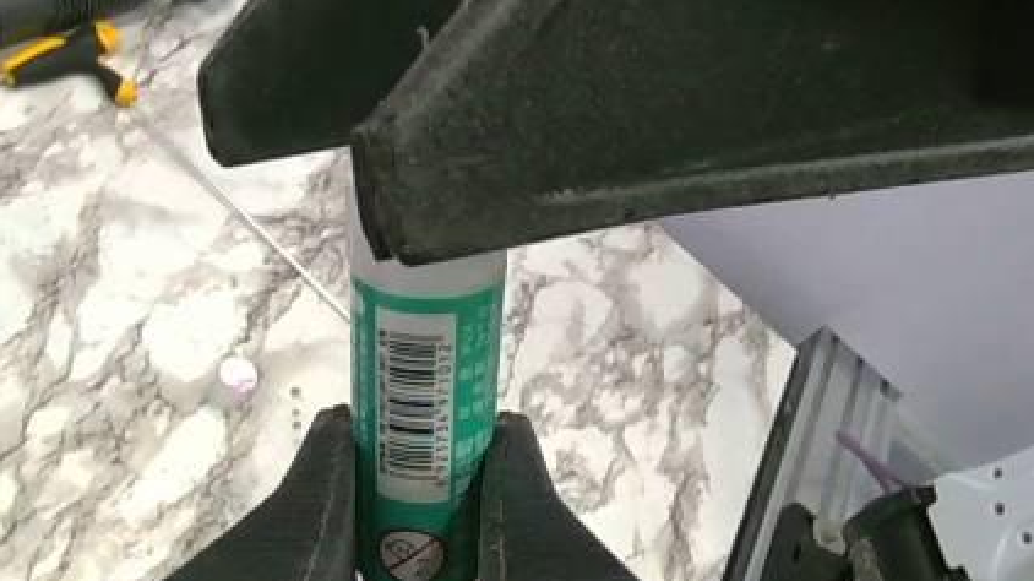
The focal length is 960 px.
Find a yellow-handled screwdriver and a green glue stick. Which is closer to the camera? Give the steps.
Yellow-handled screwdriver: at (79, 52), depth: about 55.1 cm
Green glue stick: at (427, 322), depth: about 11.0 cm
Comparison: 11.0 < 55.1
Closer: green glue stick
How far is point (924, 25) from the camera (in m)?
0.104
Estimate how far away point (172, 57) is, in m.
0.607
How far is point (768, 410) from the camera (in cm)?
73.6
